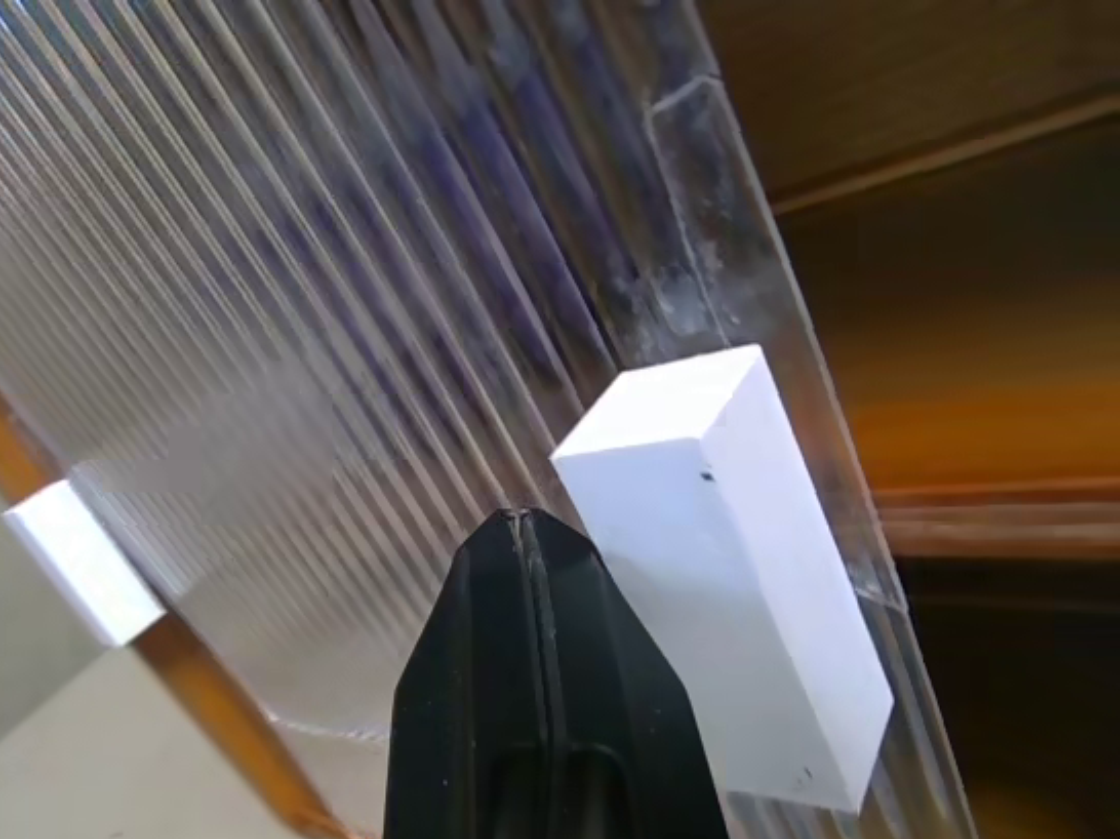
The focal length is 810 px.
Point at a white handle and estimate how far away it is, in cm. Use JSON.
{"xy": [725, 561], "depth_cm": 8.9}
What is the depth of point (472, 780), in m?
0.069
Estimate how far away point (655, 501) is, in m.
0.088
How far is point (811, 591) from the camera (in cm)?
9.3
